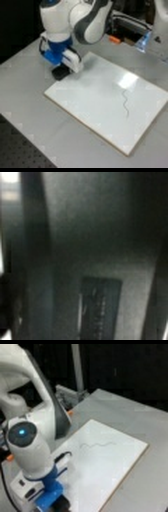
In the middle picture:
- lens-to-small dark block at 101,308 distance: 5.6 centimeters
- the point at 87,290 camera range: 5.4 centimeters
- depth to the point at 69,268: 5.0 centimeters
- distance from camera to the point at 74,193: 4.1 centimeters
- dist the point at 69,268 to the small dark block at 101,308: 1.5 centimeters
